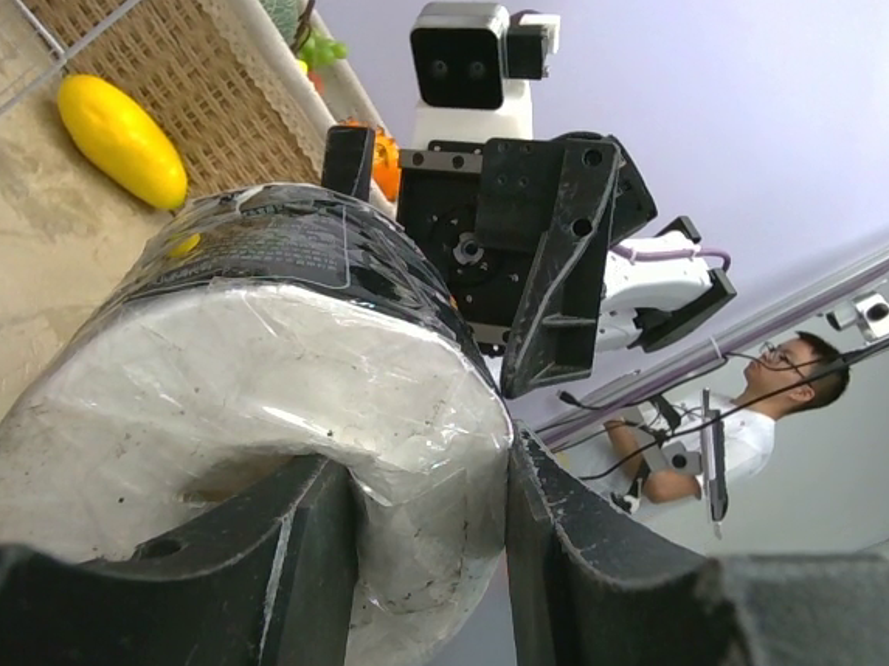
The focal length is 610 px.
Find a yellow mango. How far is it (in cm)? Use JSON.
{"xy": [118, 137], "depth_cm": 47.5}
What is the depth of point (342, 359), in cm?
10.8
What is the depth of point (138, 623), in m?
0.044
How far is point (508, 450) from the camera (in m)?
0.122
